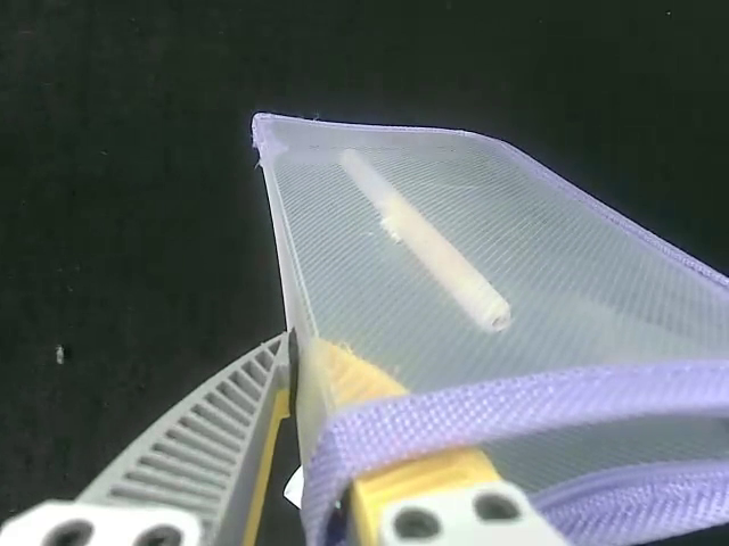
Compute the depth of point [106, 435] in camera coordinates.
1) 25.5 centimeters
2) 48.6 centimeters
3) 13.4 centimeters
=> 1
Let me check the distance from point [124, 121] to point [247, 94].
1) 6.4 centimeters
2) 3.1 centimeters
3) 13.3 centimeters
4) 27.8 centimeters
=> 1
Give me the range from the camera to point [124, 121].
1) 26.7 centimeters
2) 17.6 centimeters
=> 1
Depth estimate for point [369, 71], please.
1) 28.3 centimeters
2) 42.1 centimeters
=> 1
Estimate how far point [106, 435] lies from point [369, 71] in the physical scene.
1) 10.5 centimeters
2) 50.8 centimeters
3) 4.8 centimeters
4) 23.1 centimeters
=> 4
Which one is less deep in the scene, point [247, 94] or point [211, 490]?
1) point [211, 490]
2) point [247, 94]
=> 1
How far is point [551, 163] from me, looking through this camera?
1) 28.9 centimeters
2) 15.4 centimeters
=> 1
